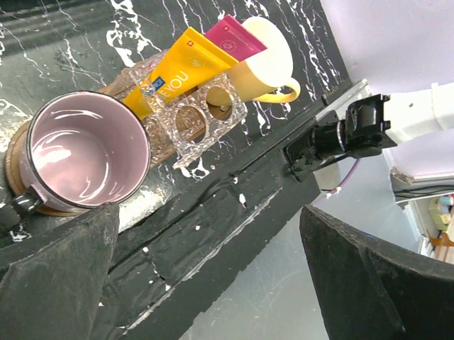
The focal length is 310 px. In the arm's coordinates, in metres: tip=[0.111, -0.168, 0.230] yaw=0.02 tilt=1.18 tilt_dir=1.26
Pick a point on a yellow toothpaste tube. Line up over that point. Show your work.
Yellow toothpaste tube: at (194, 60)
Going straight down, the gripper lands at: (78, 219)
Error right in the image: about 0.031 m
Error up in the image: about 0.118 m
Image right, in the arm's axes = (cos(yaw), sin(yaw)) = (cos(0.02), sin(0.02)) = (1.000, 0.020)
Image up, in the arm's axes = (-sin(yaw), cos(yaw)) = (-0.020, 1.000)
Move = error right * image right + error up * image up = 0.031 * (1.000, 0.020) + 0.118 * (-0.020, 1.000) = (0.029, 0.119) m
Target = tip + move = (0.111, -0.168) + (0.029, 0.119) = (0.140, -0.049) m
Distance to move = sqrt(0.029^2 + 0.119^2) = 0.122 m
Lined up before moving (within 0.02 m)? 0.122 >= 0.02, so no
